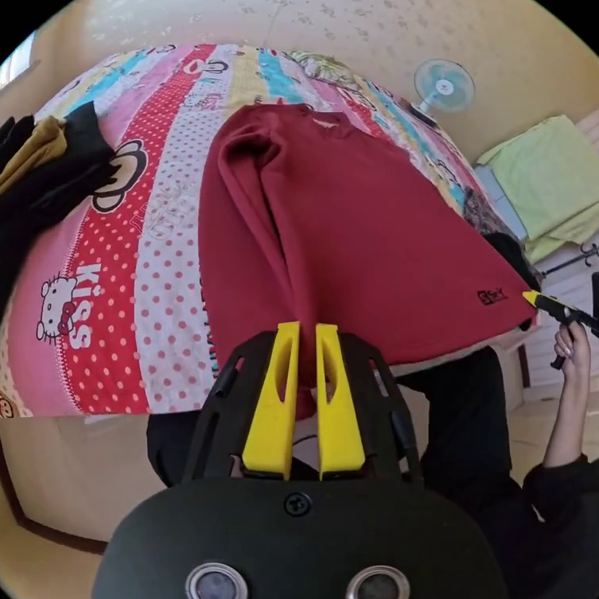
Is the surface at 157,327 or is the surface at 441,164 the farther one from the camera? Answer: the surface at 441,164
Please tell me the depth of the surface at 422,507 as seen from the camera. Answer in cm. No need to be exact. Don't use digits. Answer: four centimetres
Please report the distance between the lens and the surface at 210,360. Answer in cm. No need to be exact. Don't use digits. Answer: twenty-six centimetres
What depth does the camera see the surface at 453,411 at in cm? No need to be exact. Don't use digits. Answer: forty-seven centimetres
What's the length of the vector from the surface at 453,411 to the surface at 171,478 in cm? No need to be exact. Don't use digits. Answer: sixty-six centimetres
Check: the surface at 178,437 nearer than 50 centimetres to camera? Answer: yes
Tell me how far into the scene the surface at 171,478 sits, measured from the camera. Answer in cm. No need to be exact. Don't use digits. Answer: twenty-one centimetres
